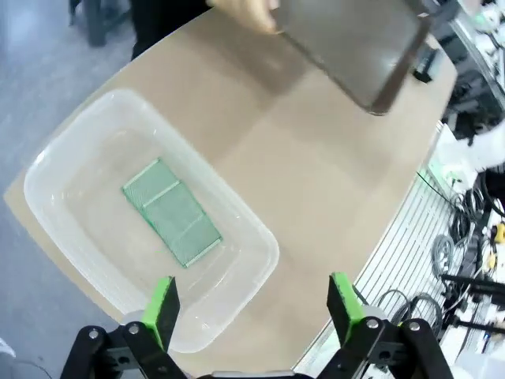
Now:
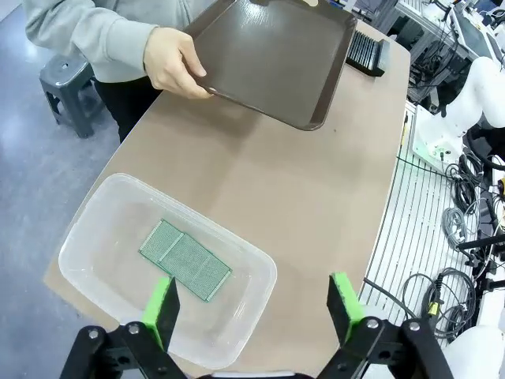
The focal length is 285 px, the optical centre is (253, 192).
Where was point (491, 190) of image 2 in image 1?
[484, 231]
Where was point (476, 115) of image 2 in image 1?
[500, 157]
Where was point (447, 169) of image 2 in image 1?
[453, 196]
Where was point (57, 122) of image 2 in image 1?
[71, 23]
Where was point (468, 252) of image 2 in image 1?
[447, 283]
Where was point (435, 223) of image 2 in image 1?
[426, 245]
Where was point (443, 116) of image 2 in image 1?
[469, 145]
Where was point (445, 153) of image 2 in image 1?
[456, 181]
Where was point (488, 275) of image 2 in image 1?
[457, 312]
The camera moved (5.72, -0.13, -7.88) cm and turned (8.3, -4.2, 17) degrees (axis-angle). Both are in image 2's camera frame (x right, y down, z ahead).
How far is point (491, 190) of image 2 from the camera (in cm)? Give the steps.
Match in image 1: (484, 231)
Lens distortion: too large to triangulate
Depth by eye ≈ 88.9 cm
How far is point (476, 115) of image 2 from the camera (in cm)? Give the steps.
Match in image 1: (500, 157)
Lens distortion: too large to triangulate
Depth by eye ≈ 69.2 cm
